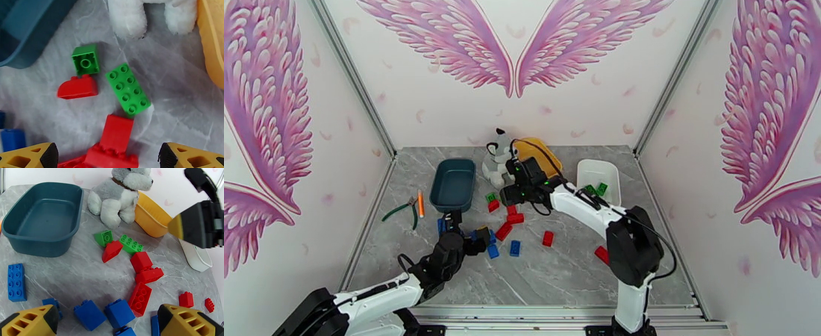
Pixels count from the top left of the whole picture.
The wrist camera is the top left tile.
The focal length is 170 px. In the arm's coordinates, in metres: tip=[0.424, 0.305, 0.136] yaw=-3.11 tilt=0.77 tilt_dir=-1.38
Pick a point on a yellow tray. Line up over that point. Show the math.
Yellow tray: at (216, 75)
Going straight down, the gripper lands at: (121, 135)
Offset right in the picture ≈ 0.124 m
Offset up in the picture ≈ 0.062 m
Picture right, in the arm's axes = (cos(yaw), sin(yaw)) = (cos(-3.11), sin(-3.11)) = (-1.000, -0.032)
Picture up, in the arm's axes = (-sin(yaw), cos(yaw)) = (0.032, -1.000)
Move = offset right * picture right + offset up * picture up = 0.124 * (-1.000, -0.032) + 0.062 * (0.032, -1.000) = (-0.122, -0.066) m
Goal = tip + move = (0.424, 0.305) + (-0.122, -0.066) = (0.302, 0.239) m
Distance to move = sqrt((-0.122)^2 + (-0.066)^2) = 0.139 m
Already lined up (within 0.02 m)? 0.139 >= 0.02, so no
